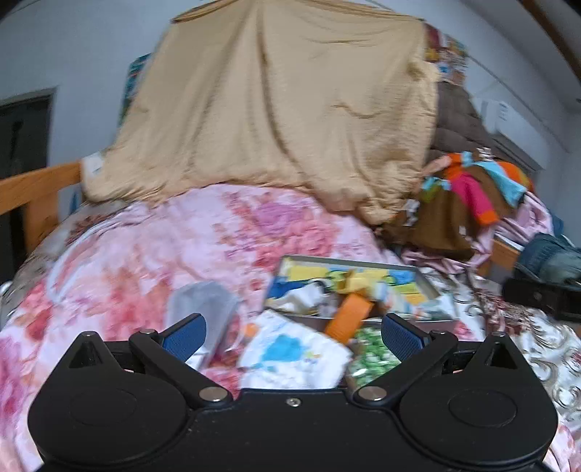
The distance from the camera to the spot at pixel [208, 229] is 66.2 cm.
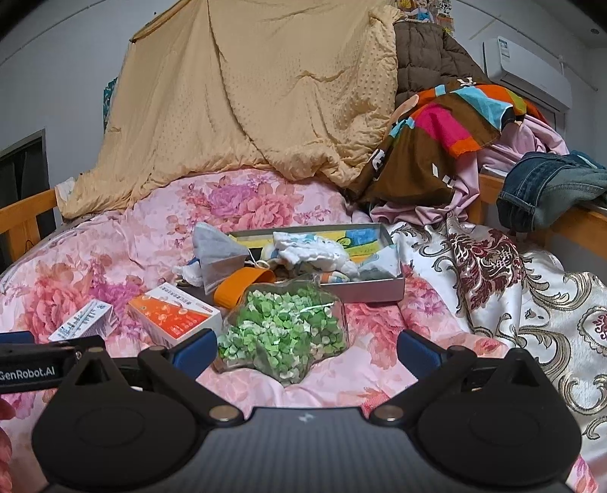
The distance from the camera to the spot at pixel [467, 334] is 25.9 cm.
